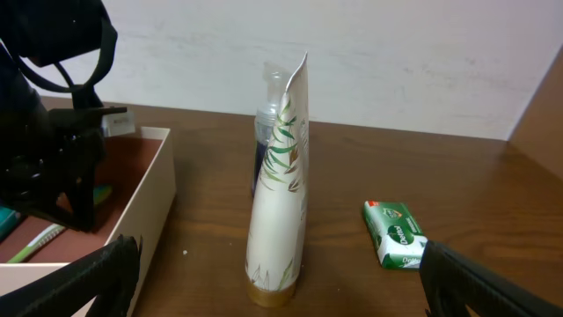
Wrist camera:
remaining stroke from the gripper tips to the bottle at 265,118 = 0.241 m
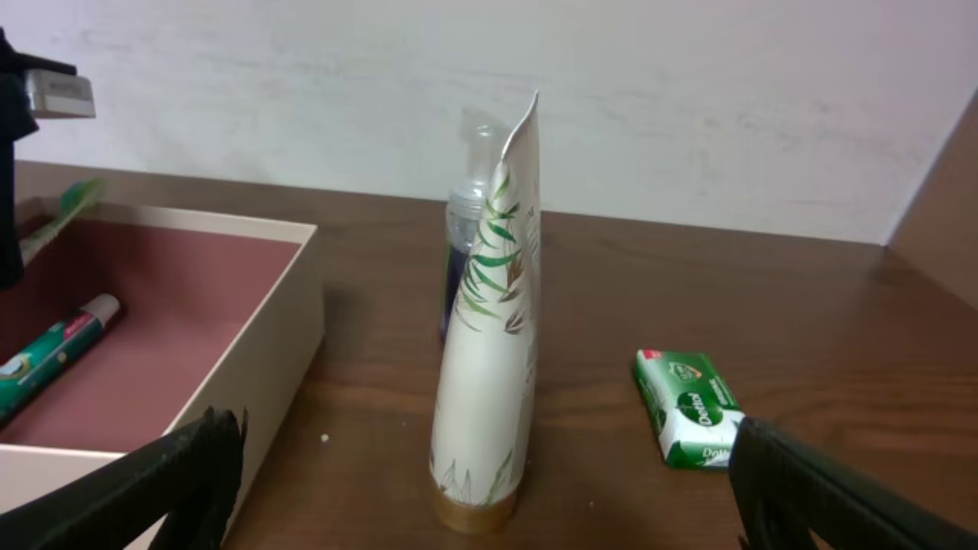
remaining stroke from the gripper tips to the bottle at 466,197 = 0.241 m
